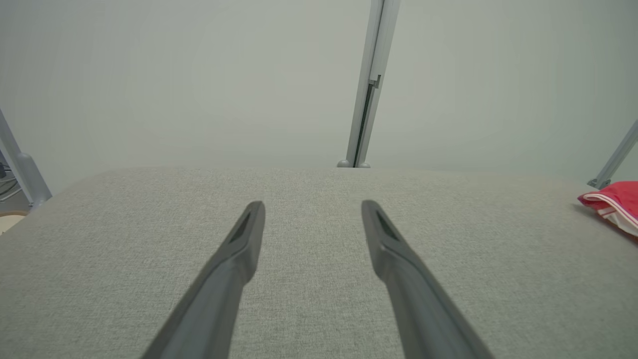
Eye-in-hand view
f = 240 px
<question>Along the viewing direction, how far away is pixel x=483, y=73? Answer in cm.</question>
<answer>69.1</answer>
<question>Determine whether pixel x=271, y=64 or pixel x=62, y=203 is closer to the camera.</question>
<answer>pixel x=62, y=203</answer>
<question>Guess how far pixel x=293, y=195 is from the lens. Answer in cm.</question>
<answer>36.0</answer>
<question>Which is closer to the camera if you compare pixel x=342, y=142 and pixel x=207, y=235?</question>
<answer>pixel x=207, y=235</answer>
